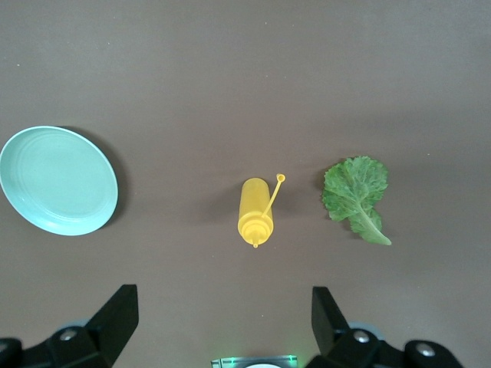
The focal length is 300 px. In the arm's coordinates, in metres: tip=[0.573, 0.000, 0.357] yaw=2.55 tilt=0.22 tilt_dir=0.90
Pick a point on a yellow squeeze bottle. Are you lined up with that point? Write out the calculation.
Yellow squeeze bottle: pixel (257, 211)
Where the gripper would land: (242, 151)
Error right in the image ≈ 0.022 m
Error up in the image ≈ -0.050 m
Image right, in the arm's axes = (cos(yaw), sin(yaw)) = (cos(2.55), sin(2.55)) = (-0.830, 0.558)
Image up, in the arm's axes = (-sin(yaw), cos(yaw)) = (-0.558, -0.830)
Move = error right · image right + error up · image up = 0.022 · (-0.830, 0.558) + (-0.050) · (-0.558, -0.830) = (0.010, 0.054) m
Goal = tip + move = (0.573, 0.000) + (0.010, 0.054) = (0.583, 0.054) m
Distance to move = √(0.010² + 0.054²) = 0.055 m
Lined up (within 0.02 m)? 0.055 ≥ 0.02, so no
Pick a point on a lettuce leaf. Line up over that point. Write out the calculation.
Lettuce leaf: pixel (354, 195)
Where the gripper would land: (242, 151)
Error right in the image ≈ 0.189 m
Error up in the image ≈ -0.072 m
Image right, in the arm's axes = (cos(yaw), sin(yaw)) = (cos(2.55), sin(2.55)) = (-0.830, 0.558)
Image up, in the arm's axes = (-sin(yaw), cos(yaw)) = (-0.558, -0.830)
Move = error right · image right + error up · image up = 0.189 · (-0.830, 0.558) + (-0.072) · (-0.558, -0.830) = (-0.117, 0.165) m
Goal = tip + move = (0.573, 0.000) + (-0.117, 0.165) = (0.456, 0.165) m
Distance to move = √((-0.117)² + 0.165²) = 0.202 m
Lined up to begin with (within 0.02 m)? 0.202 ≥ 0.02, so no
